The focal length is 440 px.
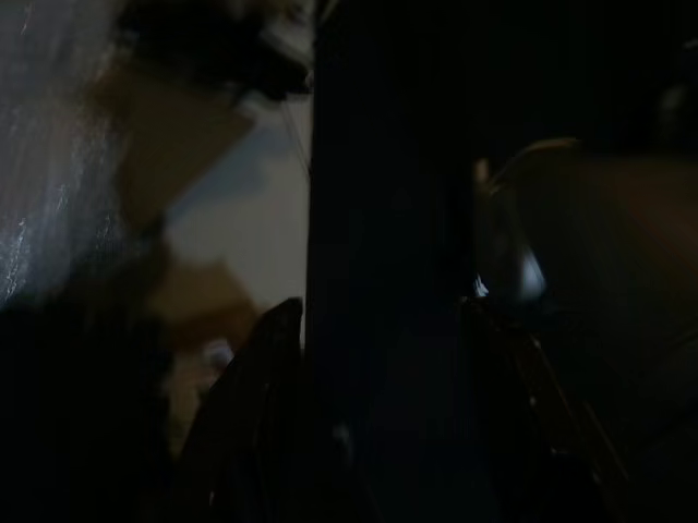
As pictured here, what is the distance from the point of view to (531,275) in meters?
0.223

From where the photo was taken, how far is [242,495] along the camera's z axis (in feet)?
0.214

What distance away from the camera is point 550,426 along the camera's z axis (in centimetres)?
6.9

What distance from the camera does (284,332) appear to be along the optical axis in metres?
0.092

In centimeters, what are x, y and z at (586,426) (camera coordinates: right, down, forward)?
(3.8, 2.6, 6.8)

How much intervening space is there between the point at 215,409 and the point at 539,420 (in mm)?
54

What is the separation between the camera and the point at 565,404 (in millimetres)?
71

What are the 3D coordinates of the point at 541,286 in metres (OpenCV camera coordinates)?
(0.095, 0.012, 0.213)

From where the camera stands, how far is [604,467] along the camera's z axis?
62mm

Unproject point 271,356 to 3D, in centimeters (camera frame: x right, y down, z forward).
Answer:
(-1.5, 1.8, 8.3)

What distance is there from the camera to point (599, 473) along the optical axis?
6.2 centimetres

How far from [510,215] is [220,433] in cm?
22.0

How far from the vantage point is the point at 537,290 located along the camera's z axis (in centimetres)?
21.6

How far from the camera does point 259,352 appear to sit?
0.276 feet
